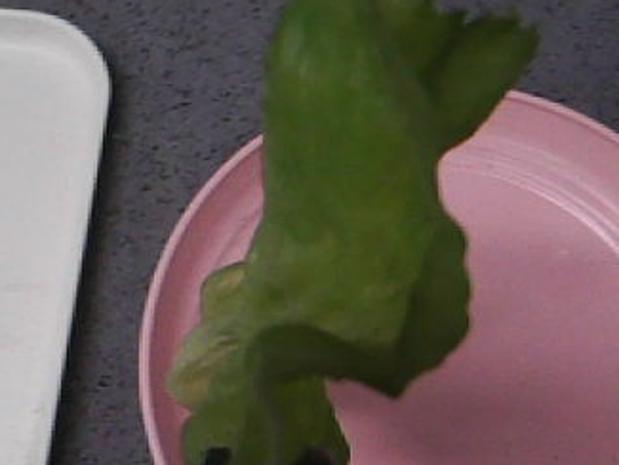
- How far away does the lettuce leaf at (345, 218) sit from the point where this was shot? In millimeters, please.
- 100 mm
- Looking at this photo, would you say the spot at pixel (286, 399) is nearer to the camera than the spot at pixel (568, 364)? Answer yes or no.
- Yes
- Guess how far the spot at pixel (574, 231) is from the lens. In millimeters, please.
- 337 mm
